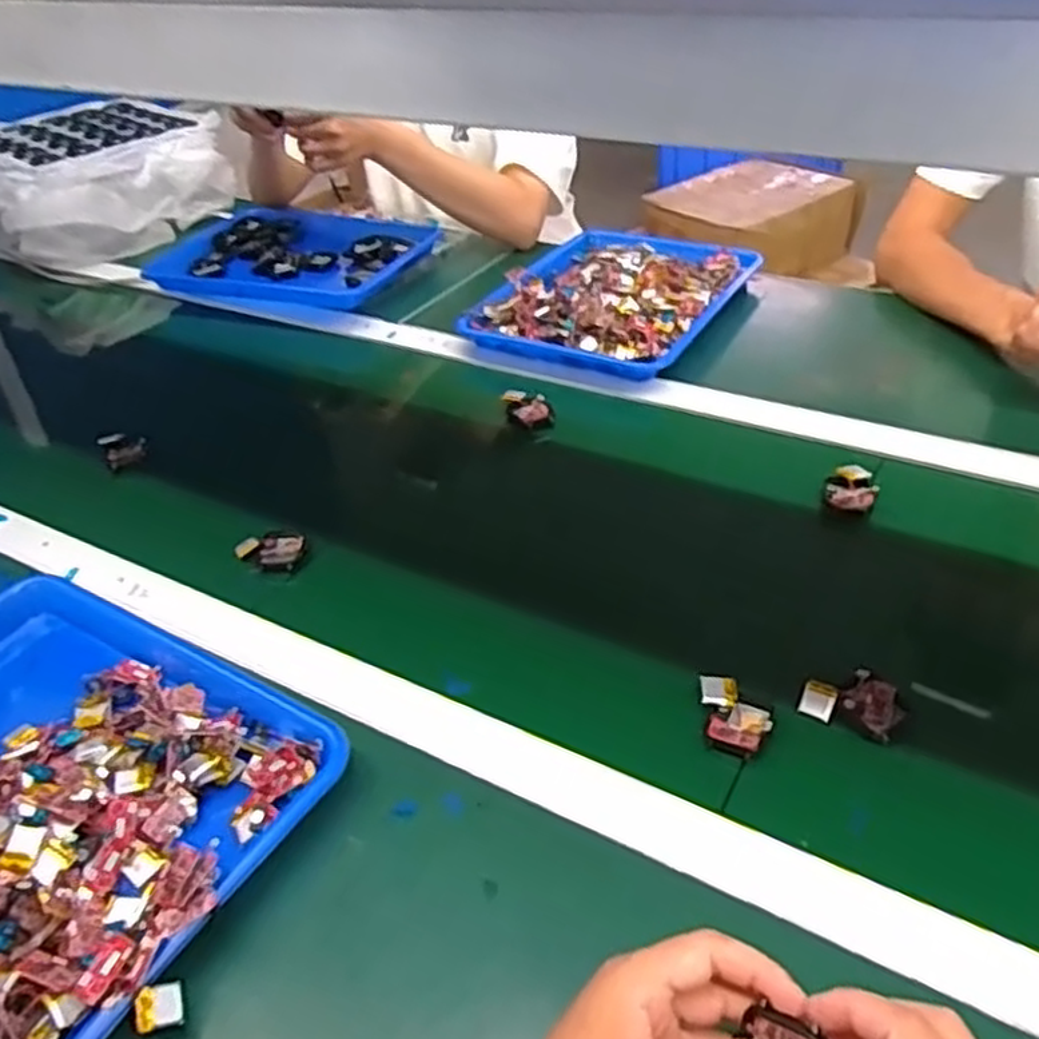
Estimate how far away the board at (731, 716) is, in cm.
54.9
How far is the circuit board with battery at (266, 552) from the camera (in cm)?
71.8
